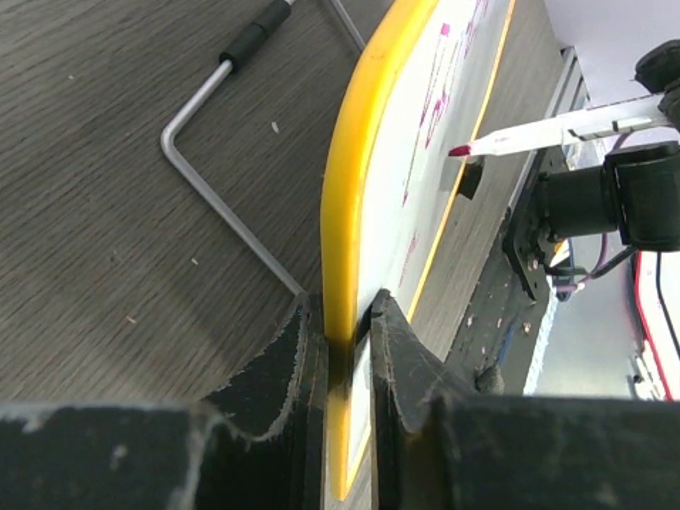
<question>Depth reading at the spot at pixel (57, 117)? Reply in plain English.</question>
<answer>It's about 18.4 centimetres away.</answer>
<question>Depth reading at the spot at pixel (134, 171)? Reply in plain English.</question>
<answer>It's about 20.4 centimetres away.</answer>
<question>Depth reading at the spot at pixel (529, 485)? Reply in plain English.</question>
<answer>It's about 3.1 centimetres away.</answer>
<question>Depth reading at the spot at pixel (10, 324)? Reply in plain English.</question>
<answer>It's about 16.7 centimetres away.</answer>
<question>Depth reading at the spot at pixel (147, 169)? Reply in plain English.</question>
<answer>It's about 20.8 centimetres away.</answer>
